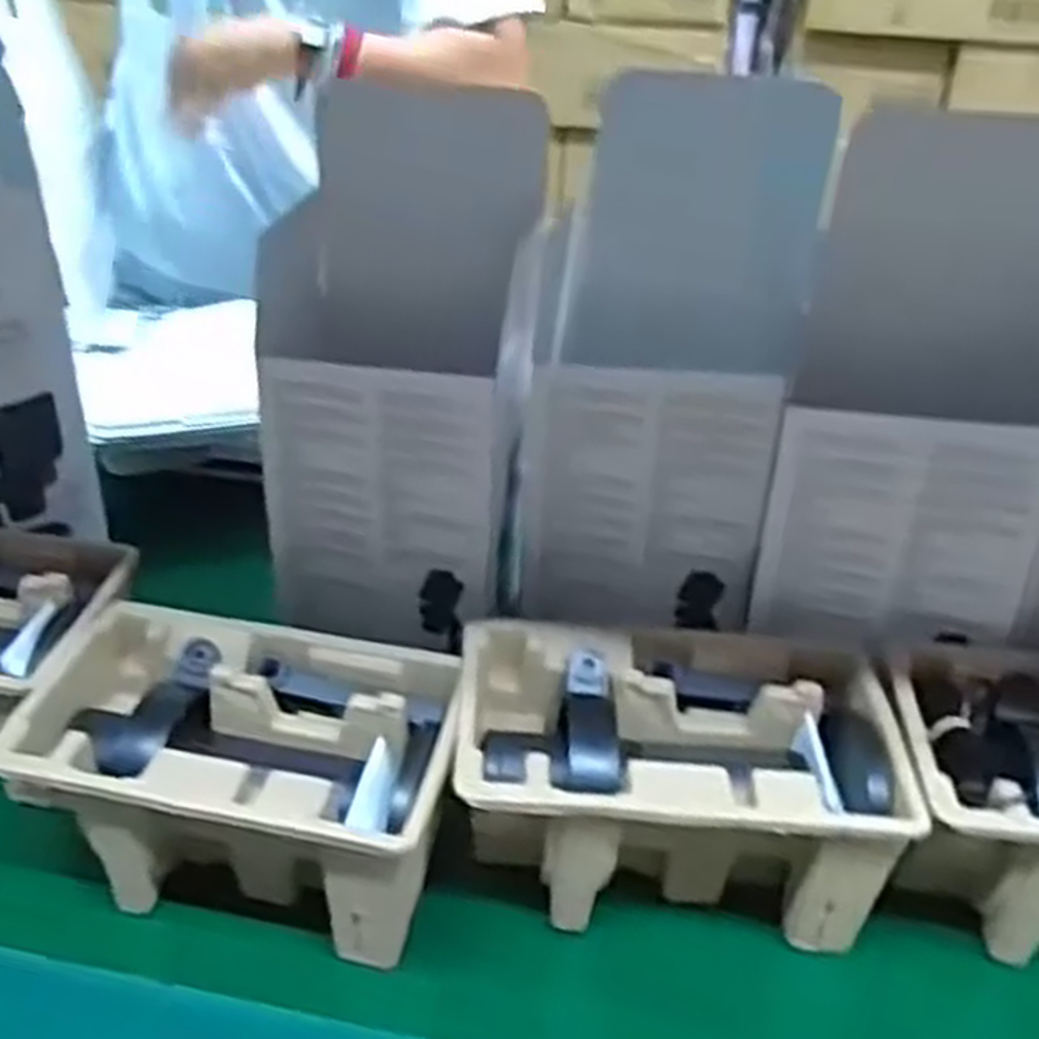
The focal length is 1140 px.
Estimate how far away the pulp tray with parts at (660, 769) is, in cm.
61.9
